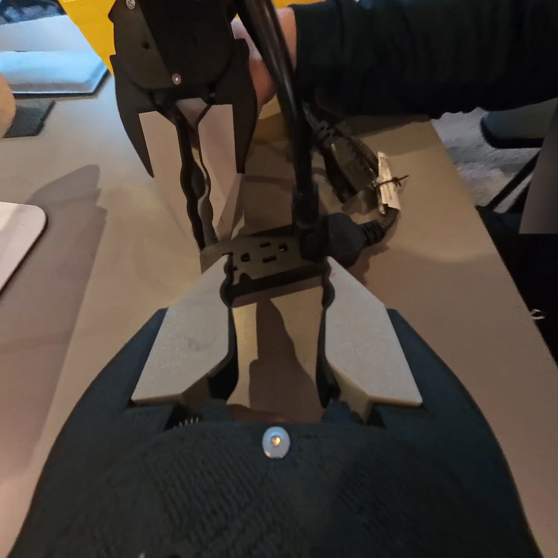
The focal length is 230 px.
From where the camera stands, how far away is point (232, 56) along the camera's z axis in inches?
5.57

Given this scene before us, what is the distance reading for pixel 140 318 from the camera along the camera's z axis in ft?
0.61

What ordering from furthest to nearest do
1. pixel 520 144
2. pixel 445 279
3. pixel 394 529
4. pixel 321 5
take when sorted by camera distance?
pixel 520 144 > pixel 321 5 > pixel 445 279 > pixel 394 529

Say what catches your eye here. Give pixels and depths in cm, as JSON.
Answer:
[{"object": "black power strip", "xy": [262, 256], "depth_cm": 17.0}, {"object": "beige bench", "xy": [105, 271], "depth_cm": 20.6}]

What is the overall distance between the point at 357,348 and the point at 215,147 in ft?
0.51

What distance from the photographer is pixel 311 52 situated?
8.14 inches

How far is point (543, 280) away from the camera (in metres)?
0.28

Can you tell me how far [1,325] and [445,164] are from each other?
41.4 cm

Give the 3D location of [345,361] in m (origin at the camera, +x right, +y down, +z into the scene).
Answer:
(0.020, 0.025, 0.072)

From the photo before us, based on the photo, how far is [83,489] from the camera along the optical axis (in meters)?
0.05

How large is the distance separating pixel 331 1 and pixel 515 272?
38.3 centimetres

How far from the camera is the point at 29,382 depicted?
172mm

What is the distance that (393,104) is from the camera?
0.794 feet

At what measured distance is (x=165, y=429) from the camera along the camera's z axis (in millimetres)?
56

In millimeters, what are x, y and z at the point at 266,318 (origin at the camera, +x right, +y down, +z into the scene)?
(-9, 29, 176)

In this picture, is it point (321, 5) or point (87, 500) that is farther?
point (321, 5)

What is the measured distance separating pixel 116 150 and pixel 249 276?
249mm

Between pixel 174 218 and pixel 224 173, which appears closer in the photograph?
pixel 224 173
